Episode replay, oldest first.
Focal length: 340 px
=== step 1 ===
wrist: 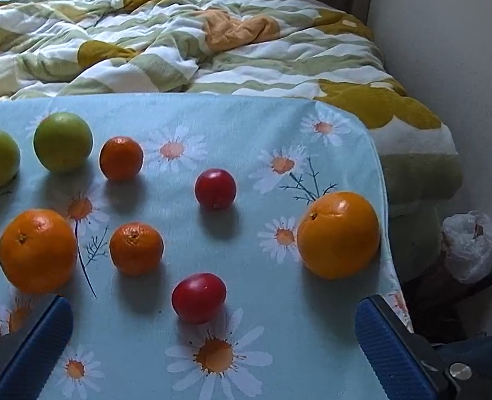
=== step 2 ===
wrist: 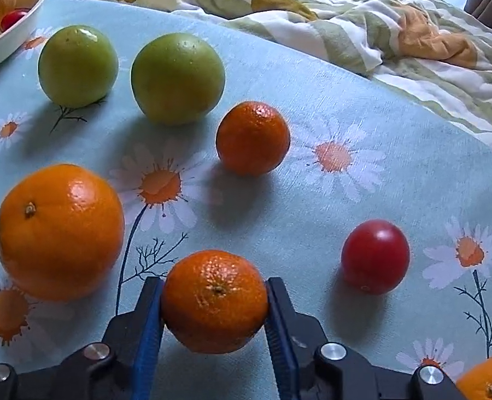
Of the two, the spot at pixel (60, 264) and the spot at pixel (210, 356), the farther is the spot at pixel (210, 356).
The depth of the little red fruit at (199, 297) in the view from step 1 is 19.1 cm.
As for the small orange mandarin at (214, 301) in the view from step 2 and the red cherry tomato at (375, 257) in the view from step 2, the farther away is the red cherry tomato.
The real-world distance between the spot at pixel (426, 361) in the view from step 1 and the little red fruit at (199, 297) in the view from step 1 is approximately 14.1 cm.
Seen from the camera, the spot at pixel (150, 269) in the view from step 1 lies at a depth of 20.9 cm.
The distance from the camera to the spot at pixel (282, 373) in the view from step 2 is 8.0 cm.
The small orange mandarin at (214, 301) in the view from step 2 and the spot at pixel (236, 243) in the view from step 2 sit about 5.8 cm from each other.
